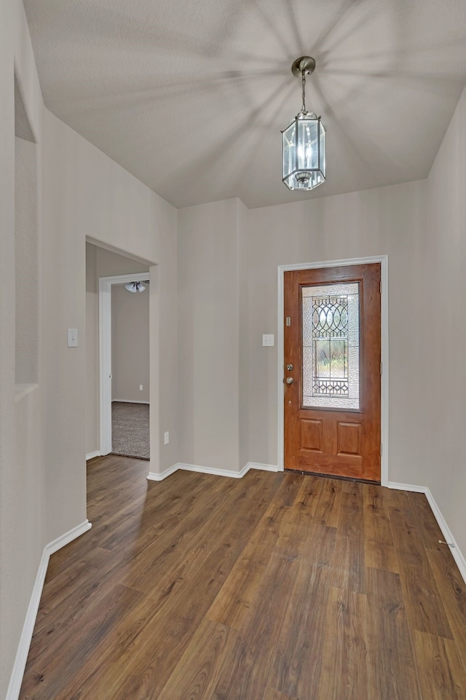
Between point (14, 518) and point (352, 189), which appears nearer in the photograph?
point (14, 518)

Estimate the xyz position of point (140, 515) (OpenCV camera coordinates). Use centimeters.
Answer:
(-71, 127, 264)

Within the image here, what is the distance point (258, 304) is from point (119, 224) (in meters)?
1.54

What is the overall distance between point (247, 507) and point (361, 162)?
288cm

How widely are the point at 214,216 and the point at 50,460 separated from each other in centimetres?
261

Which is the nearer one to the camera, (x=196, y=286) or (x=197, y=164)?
(x=197, y=164)

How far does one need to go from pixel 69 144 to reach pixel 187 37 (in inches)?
43.5

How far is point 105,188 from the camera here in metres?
2.62

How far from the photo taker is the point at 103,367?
4070 mm

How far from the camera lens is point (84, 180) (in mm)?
2428

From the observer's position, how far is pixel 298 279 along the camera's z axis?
11.4 feet

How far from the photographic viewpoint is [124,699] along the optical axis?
1257 millimetres

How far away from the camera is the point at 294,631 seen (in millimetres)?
1575

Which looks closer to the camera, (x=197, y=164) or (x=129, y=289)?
(x=197, y=164)

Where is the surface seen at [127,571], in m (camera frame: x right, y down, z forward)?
(-0.61, 1.27, 1.98)

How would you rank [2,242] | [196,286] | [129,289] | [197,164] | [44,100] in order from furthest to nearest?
1. [129,289]
2. [196,286]
3. [197,164]
4. [44,100]
5. [2,242]

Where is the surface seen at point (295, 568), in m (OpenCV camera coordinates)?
(0.36, 1.27, 2.01)

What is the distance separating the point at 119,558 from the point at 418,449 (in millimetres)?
2542

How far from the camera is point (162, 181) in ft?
9.96

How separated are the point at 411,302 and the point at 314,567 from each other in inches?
89.5

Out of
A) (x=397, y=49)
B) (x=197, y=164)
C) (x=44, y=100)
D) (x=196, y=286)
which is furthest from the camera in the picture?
(x=196, y=286)

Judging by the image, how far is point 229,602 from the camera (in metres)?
1.75

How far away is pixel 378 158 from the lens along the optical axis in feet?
8.70
